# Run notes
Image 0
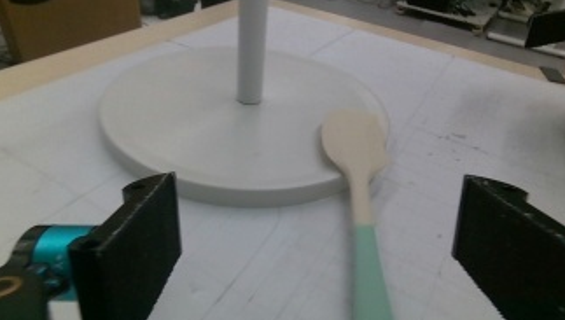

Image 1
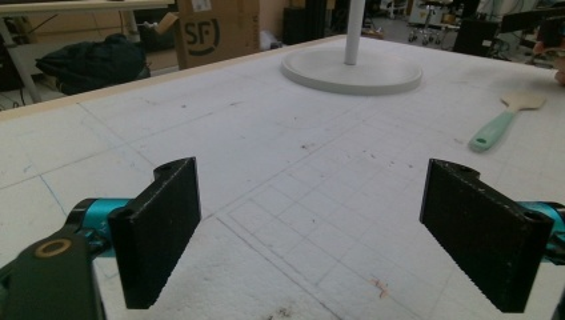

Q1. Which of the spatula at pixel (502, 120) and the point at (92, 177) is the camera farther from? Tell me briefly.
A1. The farther one is the spatula at pixel (502, 120).

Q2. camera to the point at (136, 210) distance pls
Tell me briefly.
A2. Looks like 67 millimeters.

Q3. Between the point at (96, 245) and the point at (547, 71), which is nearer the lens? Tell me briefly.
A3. The point at (96, 245), by the look of it.

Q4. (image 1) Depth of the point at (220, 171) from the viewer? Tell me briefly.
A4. About 219 millimeters.

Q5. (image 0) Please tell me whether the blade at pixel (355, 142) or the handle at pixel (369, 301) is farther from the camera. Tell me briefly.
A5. My answer is the blade.

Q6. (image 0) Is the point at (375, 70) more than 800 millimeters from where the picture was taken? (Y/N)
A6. N

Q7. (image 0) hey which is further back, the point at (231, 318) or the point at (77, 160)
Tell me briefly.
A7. It's the point at (77, 160).

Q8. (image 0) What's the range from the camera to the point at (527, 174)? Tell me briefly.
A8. Approximately 257 millimeters.

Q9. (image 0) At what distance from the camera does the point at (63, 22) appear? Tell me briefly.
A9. I'd estimate 1557 millimeters.

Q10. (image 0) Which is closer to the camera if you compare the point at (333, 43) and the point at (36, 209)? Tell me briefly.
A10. The point at (36, 209) is nearer.

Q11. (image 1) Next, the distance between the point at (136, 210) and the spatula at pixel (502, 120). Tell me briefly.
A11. Approximately 366 millimeters.

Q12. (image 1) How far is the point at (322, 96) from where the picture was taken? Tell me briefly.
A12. The point at (322, 96) sits about 356 millimeters away.

